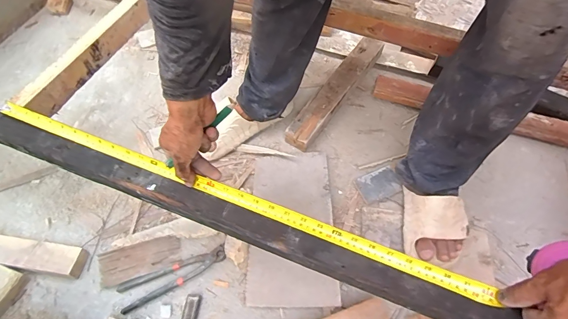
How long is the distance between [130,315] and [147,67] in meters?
0.68

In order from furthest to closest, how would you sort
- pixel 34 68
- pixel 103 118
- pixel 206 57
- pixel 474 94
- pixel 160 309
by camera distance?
pixel 34 68, pixel 103 118, pixel 160 309, pixel 474 94, pixel 206 57

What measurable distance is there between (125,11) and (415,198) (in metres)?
0.78

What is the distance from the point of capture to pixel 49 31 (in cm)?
108.9

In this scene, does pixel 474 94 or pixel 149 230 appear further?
pixel 149 230

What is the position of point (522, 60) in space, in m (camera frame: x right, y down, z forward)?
(0.304, -0.126, 0.421)

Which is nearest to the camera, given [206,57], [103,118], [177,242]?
[206,57]

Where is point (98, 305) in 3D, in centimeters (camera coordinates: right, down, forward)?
(-37.8, 29.8, 67.4)

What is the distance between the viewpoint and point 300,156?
0.83 metres

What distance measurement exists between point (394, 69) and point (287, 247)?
729mm

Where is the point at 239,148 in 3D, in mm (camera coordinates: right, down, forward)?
(-114, -29, 857)

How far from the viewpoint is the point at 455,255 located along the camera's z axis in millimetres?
681

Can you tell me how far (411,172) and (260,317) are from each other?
17.11 inches

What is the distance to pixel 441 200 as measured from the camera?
69.2 cm

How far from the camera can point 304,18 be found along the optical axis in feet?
2.15

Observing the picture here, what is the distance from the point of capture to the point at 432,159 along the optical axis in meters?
0.70

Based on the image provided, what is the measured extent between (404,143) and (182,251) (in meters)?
0.61

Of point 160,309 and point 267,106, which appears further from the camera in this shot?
point 267,106

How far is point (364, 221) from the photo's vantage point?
752 millimetres

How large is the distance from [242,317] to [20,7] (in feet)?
3.91

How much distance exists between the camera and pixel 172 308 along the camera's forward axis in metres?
0.66

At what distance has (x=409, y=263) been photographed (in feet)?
1.47

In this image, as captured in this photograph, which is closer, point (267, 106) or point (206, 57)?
point (206, 57)
